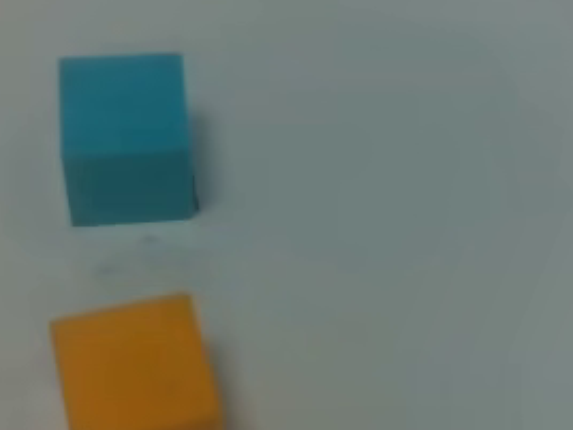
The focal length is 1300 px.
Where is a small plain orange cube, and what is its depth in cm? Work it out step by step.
Pixel: (146, 416)
Edges: (67, 414), (214, 383)
Size in pixels = √((214 − 67)² + (414 − 383)²) = 150 px
True size ≈ 4.0 cm
Depth = focal length × true size / size in pixels = 1300 × 4.0 / 150 = 34.7 cm
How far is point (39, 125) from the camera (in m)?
0.46
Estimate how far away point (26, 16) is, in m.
0.50
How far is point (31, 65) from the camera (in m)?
0.48
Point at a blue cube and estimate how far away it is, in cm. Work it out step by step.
Pixel: (127, 127)
Edges: (121, 57), (132, 221)
Size in pixels = √((132 − 121)² + (221 − 57)²) = 164 px
True size ≈ 5.5 cm
Depth = focal length × true size / size in pixels = 1300 × 5.5 / 164 = 43.6 cm
